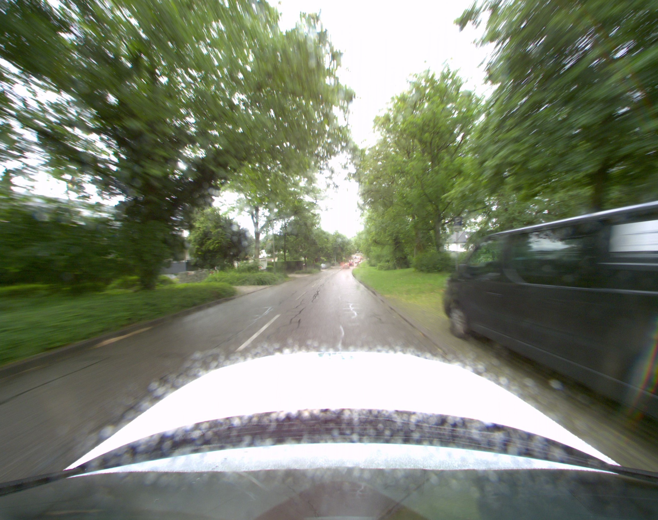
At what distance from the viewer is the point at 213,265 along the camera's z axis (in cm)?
2612

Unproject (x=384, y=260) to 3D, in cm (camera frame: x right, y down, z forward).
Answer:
(954, 27, 4567)

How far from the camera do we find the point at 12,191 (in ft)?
26.9

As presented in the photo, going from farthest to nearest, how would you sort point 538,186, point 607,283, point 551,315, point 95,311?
point 538,186
point 95,311
point 551,315
point 607,283

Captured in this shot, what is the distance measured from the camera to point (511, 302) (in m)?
3.23

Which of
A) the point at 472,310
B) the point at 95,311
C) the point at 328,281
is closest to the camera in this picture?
the point at 472,310

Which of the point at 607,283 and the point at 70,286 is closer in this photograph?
the point at 607,283

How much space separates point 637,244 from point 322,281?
65.3ft

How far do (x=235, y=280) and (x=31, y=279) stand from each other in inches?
413

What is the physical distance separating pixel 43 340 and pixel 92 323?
41.0 inches

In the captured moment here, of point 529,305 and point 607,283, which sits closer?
point 607,283

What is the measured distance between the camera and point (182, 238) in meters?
12.5

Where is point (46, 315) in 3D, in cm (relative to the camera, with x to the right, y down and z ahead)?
(-613, 121, 525)

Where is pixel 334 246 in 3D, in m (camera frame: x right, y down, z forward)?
(0.43, -3.71, 75.38)

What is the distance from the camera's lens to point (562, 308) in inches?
97.9

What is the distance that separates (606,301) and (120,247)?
11375mm

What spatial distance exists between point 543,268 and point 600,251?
3.42 ft

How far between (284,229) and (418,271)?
22214 mm

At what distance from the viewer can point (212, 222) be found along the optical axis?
25122mm

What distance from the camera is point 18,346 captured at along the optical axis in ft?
14.0

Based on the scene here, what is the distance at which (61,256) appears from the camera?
6745 mm

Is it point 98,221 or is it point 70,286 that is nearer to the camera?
point 70,286

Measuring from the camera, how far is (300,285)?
1846 centimetres
